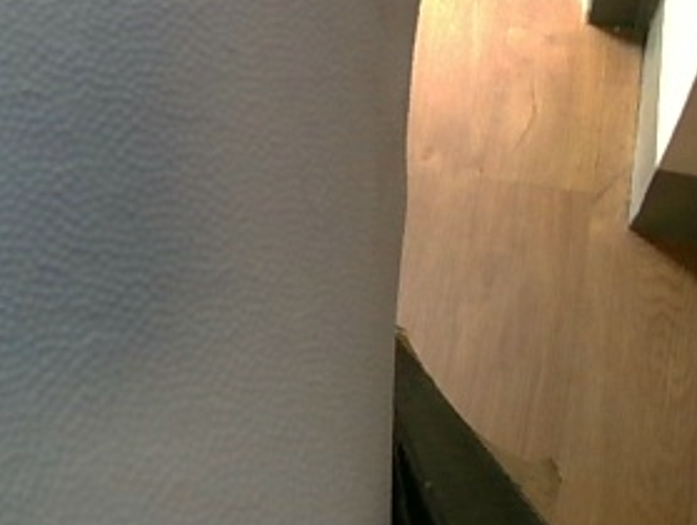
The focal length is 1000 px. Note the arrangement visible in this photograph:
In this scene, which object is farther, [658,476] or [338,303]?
[658,476]

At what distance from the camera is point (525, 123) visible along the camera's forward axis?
0.930 metres

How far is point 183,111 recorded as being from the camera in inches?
2.41

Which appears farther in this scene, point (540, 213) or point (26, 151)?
point (540, 213)

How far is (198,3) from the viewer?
0.060 m

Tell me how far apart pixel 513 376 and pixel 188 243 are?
766mm

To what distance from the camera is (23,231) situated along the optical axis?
0.193 feet

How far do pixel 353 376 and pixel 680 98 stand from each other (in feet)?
2.420

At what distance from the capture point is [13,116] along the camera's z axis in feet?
0.190

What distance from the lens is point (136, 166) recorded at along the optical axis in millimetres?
61

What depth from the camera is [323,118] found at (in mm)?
66

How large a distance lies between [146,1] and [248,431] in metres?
0.028

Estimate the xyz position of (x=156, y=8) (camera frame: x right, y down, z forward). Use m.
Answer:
(-0.012, -0.016, 0.059)

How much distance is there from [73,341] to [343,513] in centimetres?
2.2

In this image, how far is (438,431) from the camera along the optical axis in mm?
80

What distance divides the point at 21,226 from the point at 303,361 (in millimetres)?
21

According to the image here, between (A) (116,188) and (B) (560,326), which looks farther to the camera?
(B) (560,326)

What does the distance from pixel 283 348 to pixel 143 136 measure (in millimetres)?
17

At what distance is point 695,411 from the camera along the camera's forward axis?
79.5cm

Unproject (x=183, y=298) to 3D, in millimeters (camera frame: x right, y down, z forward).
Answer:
(-11, 2, 63)

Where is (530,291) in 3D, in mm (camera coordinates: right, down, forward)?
(146, 21, 843)
